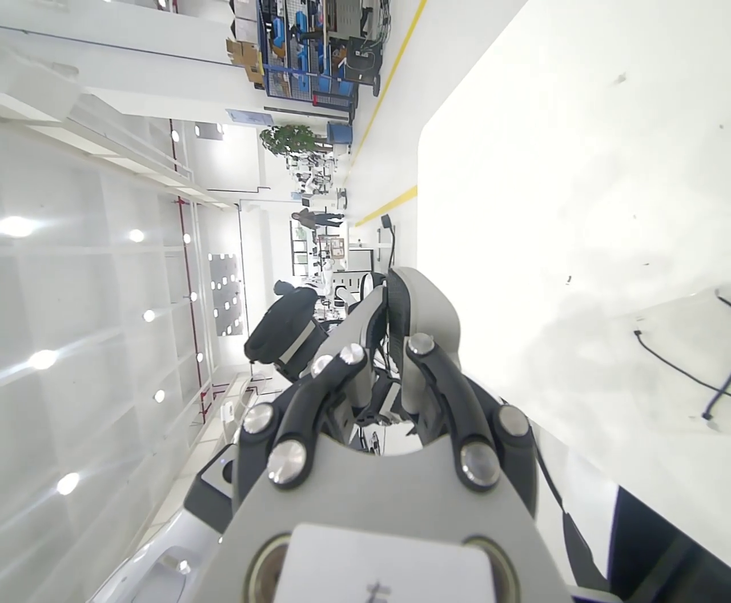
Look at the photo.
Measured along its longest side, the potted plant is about 1.03 metres.
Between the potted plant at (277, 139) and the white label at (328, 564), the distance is 6.02 metres.
